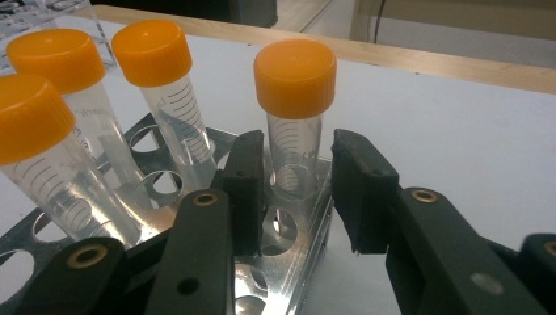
For a 3cm opening, is the orange cap near (150, 43) narrow enough? Answer yes or no.
Yes
Let me know the depth of the orange cap near (150, 43). Tell me briefly.
Seen from the camera, the orange cap near (150, 43) lies at a depth of 7.9cm.
